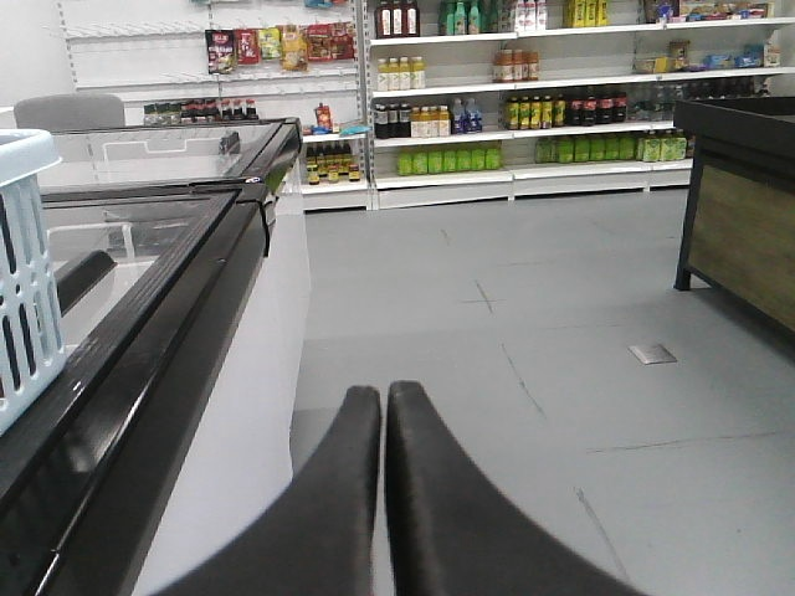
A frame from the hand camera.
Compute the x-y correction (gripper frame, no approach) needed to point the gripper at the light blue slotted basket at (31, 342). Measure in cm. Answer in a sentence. To center the light blue slotted basket at (31, 342) on the tool axis, the gripper moves 20.1 centimetres left and 10.0 centimetres down.
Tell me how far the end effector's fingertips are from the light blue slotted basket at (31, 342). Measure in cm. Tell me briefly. About 31.6 centimetres from the light blue slotted basket at (31, 342).
